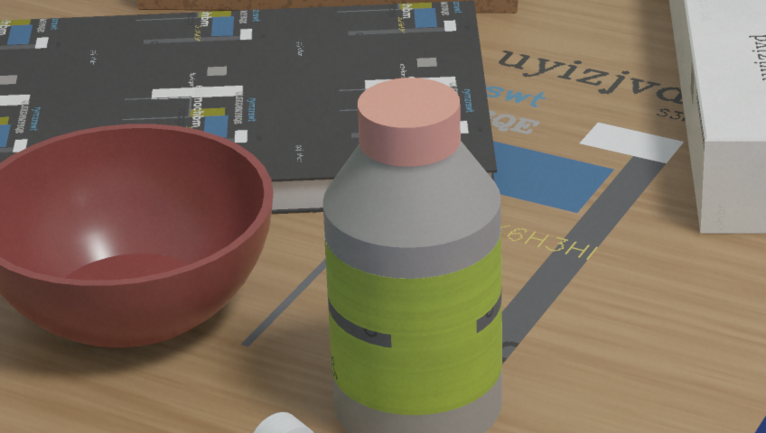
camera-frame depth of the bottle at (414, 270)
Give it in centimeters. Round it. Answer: I'd estimate 68 centimetres.
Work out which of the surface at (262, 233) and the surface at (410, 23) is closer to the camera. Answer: The surface at (262, 233) is closer to the camera.
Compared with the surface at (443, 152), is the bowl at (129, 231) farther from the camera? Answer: Yes.
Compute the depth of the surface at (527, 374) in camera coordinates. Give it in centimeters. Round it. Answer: About 75 centimetres.
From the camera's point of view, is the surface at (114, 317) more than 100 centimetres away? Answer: No.
